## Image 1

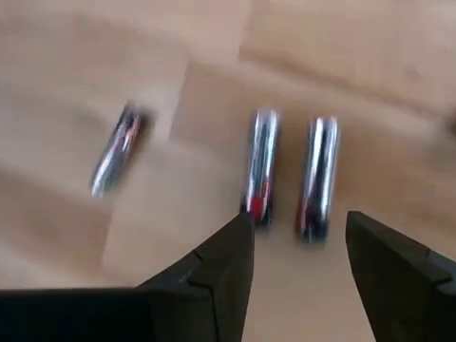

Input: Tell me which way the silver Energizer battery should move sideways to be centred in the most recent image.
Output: Left.
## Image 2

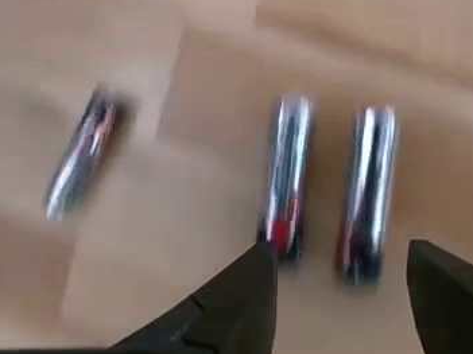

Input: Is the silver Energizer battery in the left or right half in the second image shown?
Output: Right.
